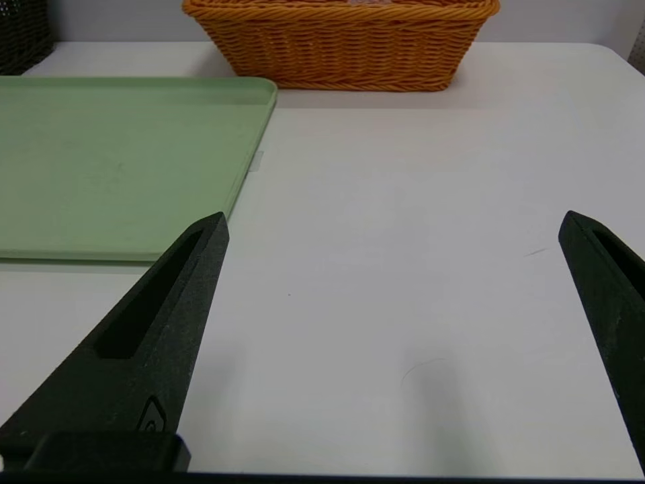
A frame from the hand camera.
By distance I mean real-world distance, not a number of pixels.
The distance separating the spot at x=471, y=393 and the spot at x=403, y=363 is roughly 0.034 metres.
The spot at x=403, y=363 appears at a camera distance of 0.209 metres.
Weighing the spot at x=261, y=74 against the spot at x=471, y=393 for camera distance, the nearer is the spot at x=471, y=393.
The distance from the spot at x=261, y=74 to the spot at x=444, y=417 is 0.380 metres.
